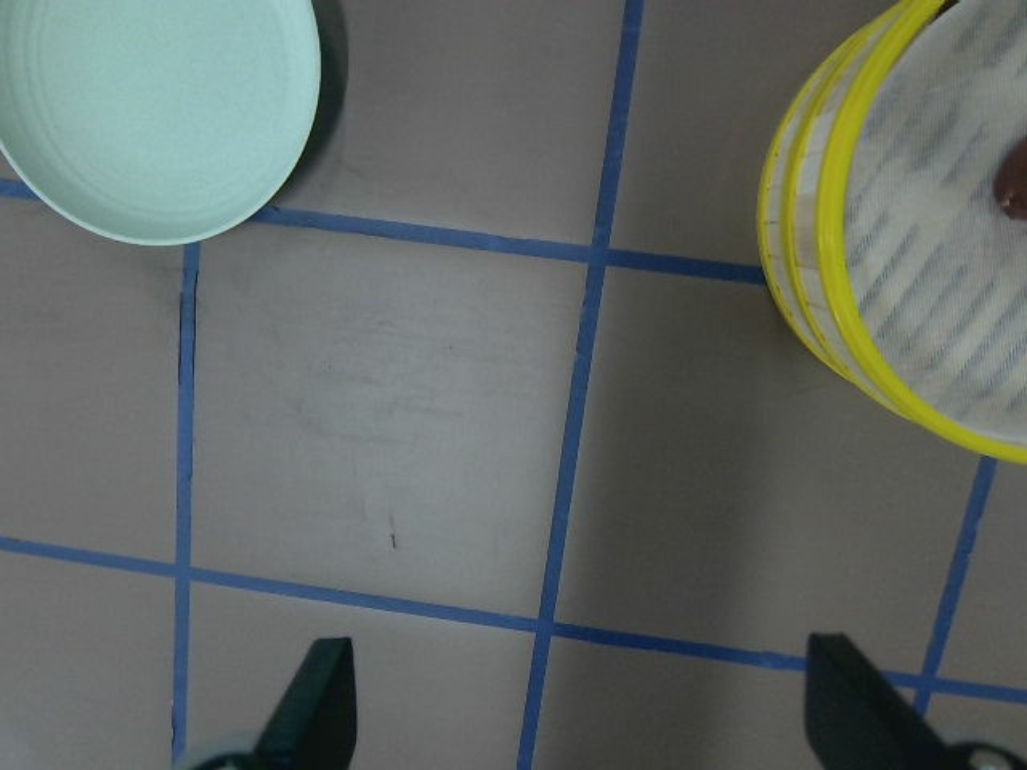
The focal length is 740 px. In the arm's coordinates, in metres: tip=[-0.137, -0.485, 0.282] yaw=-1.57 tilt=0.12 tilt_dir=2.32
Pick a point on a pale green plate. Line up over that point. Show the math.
Pale green plate: pixel (158, 116)
Spot straight below the gripper: (582, 392)
Offset right in the image ≈ -0.245 m
Offset up in the image ≈ 0.162 m
Image right, in the arm's axes = (cos(yaw), sin(yaw)) = (cos(-1.57), sin(-1.57)) = (0.001, -1.000)
Image up, in the arm's axes = (-sin(yaw), cos(yaw)) = (1.000, 0.001)
Move = offset right · image right + offset up · image up = -0.245 · (0.001, -1.000) + 0.162 · (1.000, 0.001) = (0.162, 0.245) m
Target = tip + move = (-0.137, -0.485) + (0.162, 0.245) = (0.025, -0.240) m
Distance to move = √(0.162² + 0.245²) = 0.294 m
Lined up before moving (within 0.02 m)? 0.294 ≥ 0.02, so no
